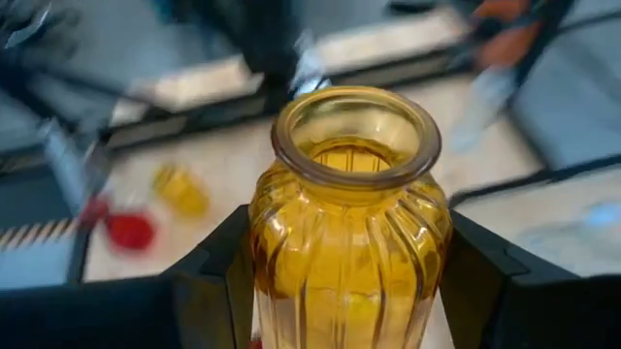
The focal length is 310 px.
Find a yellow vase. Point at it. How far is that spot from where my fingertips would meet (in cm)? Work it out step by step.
Where the fingertips would meet: pixel (339, 226), depth ≈ 10.9 cm
Yellow vase: pixel (350, 218), depth ≈ 7.1 cm
Ahead = object depth - fingertip depth = 7.1 - 10.9 = -3.8 cm
Right of the fingertips ≈ -0.1 cm
Down from the fingertips ≈ -0.8 cm
Distance = √(ahead² + right² + down²) = √((-3.8)² + (-0.1)² + (-0.8)²) = 3.9 cm
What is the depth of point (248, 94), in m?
0.624
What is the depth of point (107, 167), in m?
0.585
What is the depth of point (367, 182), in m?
0.066
